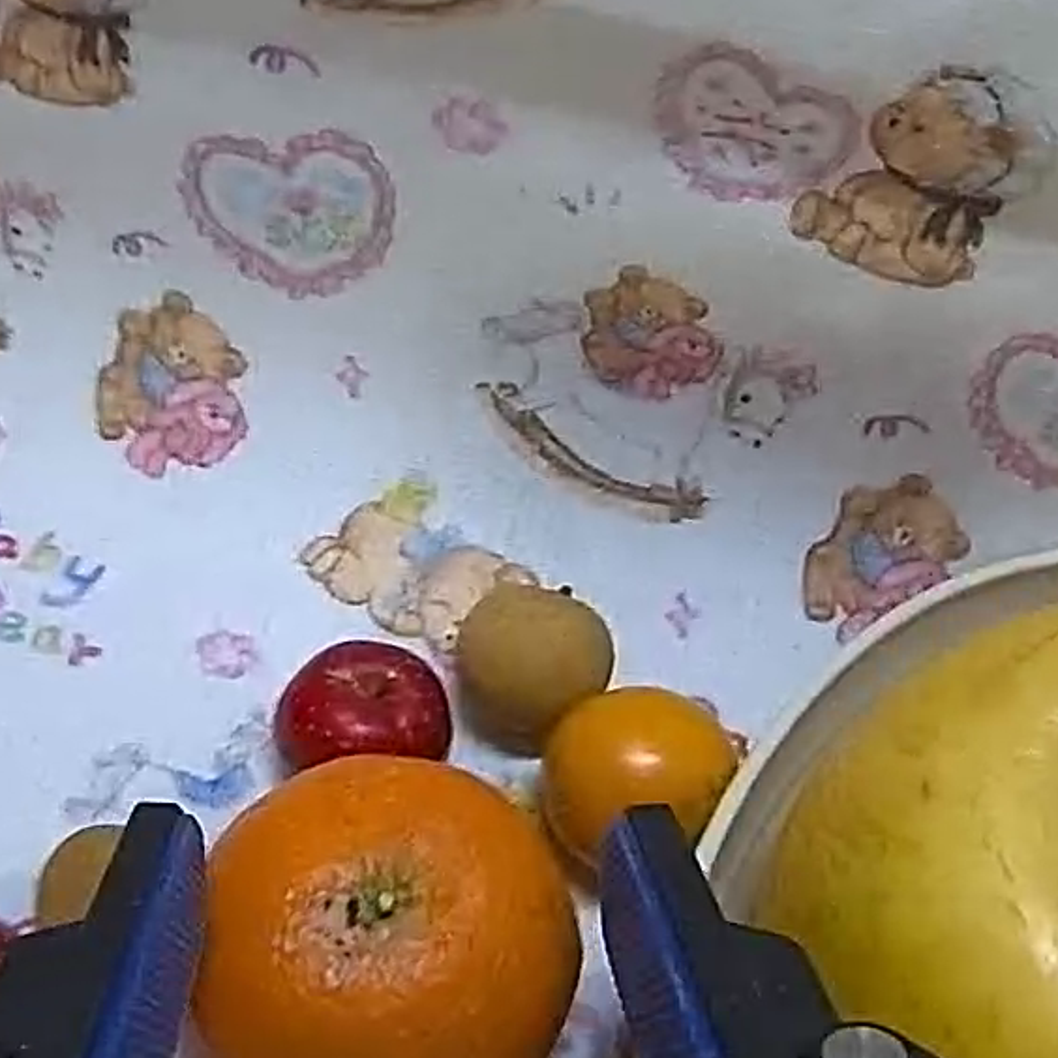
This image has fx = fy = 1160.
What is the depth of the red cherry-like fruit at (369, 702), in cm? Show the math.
Actual span ≈ 2.5 cm
Endpoints: (274, 711), (446, 695)
Span in pixels = √((446 − 274)² + (711 − 695)²) = 173 px
Distance from the camera = focal length × actual span / span in pixels = 1160 × 2.5 / 173 = 16.8 cm
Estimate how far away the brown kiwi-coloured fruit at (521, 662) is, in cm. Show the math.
Actual span ≈ 2.5 cm
Endpoints: (467, 717), (583, 602)
Span in pixels = √((583 − 467)² + (717 − 602)²) = 163 px
Distance from the camera = focal length × actual span / span in pixels = 1160 × 2.5 / 163 = 17.8 cm
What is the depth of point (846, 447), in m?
0.181
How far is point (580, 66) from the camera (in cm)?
14.7
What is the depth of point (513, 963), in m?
0.126
